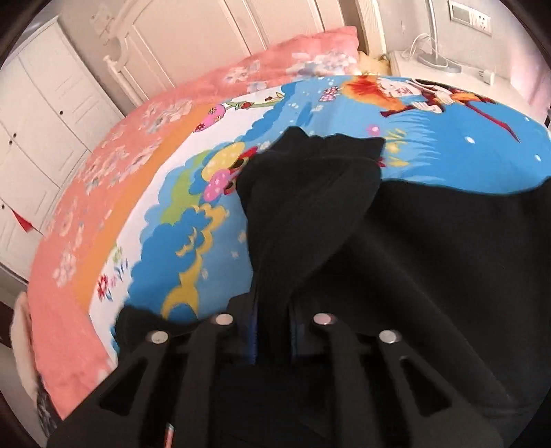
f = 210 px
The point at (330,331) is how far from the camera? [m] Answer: 0.069 meters.
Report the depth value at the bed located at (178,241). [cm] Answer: 26.6 centimeters.
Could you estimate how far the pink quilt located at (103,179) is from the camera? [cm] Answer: 59.0 centimeters.
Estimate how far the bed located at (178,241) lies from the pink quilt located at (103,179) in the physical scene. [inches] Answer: 25.1 inches.
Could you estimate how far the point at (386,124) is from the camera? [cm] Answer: 23.4 centimeters.
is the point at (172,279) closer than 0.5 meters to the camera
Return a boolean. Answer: True
